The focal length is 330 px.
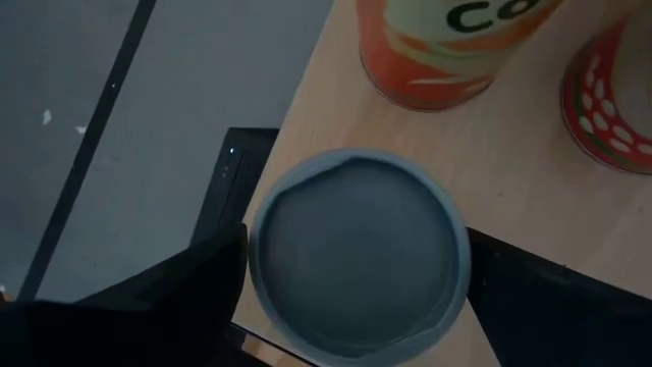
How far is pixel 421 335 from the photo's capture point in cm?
9.5

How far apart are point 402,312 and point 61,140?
1.627m

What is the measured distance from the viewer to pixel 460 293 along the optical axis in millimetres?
94

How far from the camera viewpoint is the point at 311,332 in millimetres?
103

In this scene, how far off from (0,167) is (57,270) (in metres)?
0.491

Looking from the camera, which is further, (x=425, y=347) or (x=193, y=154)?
(x=193, y=154)

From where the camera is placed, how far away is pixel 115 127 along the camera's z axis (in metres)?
1.264

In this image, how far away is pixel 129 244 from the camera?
1.229m

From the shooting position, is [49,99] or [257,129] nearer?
[257,129]

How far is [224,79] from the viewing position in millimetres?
1206

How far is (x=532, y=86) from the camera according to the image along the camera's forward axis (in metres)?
0.150

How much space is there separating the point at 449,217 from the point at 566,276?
0.031m

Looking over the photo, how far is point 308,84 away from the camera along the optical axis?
165 millimetres

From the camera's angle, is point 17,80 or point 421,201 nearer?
point 421,201

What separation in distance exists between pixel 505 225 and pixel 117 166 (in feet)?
4.663

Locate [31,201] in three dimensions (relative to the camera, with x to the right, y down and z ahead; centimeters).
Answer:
(-118.2, 5.9, 129.6)

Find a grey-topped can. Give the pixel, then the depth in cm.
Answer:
(359,250), 10.3 cm

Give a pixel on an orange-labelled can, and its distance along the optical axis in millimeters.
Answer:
[442,51], 102 millimeters

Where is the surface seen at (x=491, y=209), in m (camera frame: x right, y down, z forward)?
(0.074, 0.010, 0.149)
